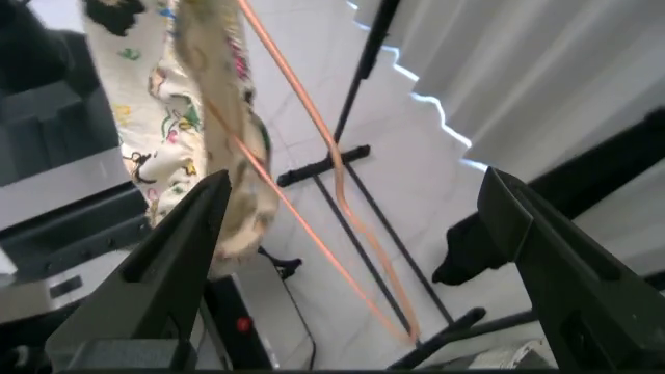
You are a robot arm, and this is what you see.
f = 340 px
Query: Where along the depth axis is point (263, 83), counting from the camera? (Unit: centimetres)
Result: 145.3
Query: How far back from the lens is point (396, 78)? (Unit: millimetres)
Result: 1637
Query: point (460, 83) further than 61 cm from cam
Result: Yes
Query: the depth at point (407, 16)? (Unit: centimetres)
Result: 153.1
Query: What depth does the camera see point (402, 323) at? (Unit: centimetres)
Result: 108.4
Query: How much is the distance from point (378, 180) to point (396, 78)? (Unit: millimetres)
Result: 604
